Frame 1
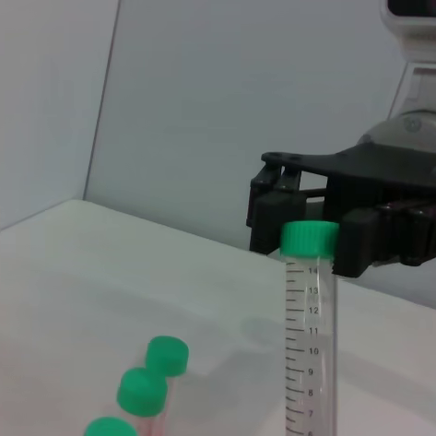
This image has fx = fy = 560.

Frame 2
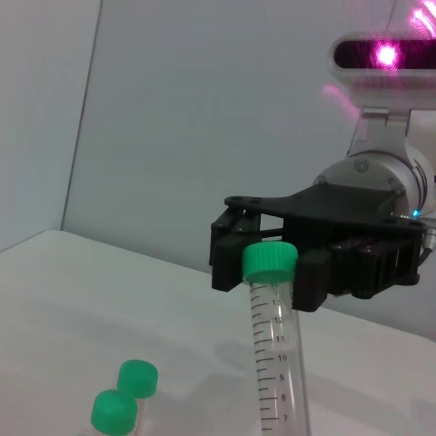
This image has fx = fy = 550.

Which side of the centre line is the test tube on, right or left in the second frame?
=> left
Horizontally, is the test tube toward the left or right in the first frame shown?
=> left
